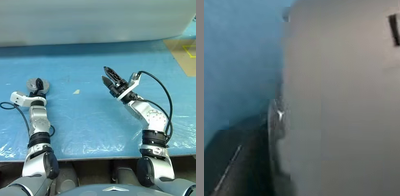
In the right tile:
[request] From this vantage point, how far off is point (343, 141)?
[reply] 6.9 cm
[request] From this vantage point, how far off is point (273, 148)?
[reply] 7.7 cm
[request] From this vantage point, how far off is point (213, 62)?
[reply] 12.3 cm
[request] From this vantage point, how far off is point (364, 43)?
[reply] 7.6 cm
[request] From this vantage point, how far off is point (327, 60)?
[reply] 7.6 cm
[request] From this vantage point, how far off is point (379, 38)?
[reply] 7.5 cm
